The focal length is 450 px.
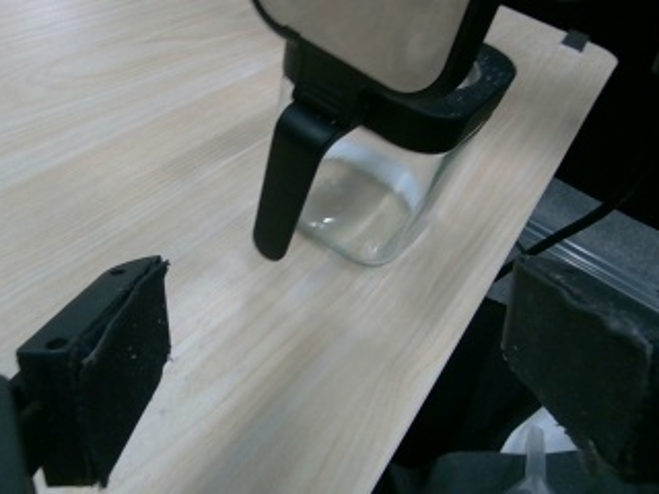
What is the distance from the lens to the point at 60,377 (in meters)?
0.06

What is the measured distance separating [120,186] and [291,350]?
0.11 m

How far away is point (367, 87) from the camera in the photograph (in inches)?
5.36

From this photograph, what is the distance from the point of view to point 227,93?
0.874 ft

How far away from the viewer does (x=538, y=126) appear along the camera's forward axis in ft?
1.07

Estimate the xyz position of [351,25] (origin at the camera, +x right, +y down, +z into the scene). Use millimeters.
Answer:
(5, -57, 115)

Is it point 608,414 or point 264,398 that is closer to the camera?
point 608,414

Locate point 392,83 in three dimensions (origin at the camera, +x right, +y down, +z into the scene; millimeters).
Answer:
(16, -43, 118)

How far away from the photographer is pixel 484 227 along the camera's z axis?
240 mm

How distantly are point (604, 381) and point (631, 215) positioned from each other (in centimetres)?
137.5

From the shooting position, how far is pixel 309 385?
160mm

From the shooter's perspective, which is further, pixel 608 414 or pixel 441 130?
pixel 441 130

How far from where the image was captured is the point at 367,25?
11.2 centimetres

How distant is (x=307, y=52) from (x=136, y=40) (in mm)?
208

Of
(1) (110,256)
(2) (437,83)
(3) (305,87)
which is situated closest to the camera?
(2) (437,83)

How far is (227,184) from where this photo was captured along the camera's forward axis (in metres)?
0.22

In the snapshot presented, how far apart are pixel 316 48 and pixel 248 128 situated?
0.13 m
